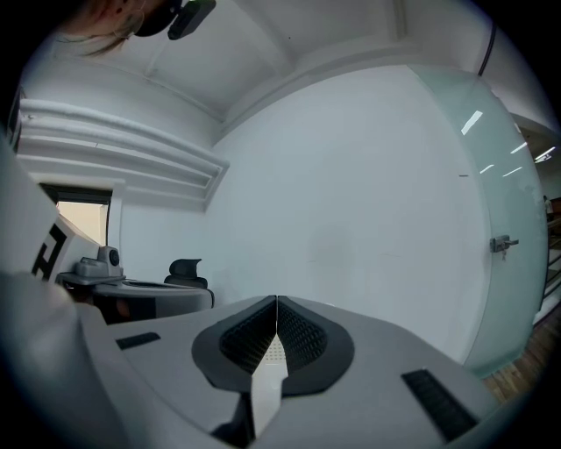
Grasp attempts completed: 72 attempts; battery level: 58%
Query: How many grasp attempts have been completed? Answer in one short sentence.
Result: 72 grasp attempts have been completed.
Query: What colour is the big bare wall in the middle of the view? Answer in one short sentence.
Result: The wall is white.
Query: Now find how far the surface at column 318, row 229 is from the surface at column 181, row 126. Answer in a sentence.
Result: A string stretched from the surface at column 181, row 126 to the surface at column 318, row 229 would measure 77.9 inches.
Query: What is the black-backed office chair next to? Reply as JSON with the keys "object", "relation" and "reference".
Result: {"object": "black-backed office chair", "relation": "next to", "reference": "desk"}
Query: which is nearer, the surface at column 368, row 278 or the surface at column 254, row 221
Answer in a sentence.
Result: Between the surface at column 368, row 278 and the surface at column 254, row 221, the one more in the foreground is the surface at column 368, row 278.
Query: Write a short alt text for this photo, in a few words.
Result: Fisheye gripper view of a white-walled office
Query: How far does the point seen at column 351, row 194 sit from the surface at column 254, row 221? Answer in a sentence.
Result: The estimated distance from the point seen at column 351, row 194 to the surface at column 254, row 221 is 29.3 inches.
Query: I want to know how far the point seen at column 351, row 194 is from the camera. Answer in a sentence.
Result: Measured from the camera, the point seen at column 351, row 194 is 28.5 inches away.
